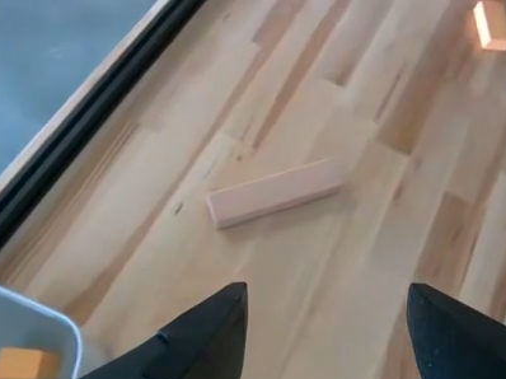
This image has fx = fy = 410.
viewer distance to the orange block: 278 millimetres
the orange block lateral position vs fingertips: 199 millimetres left
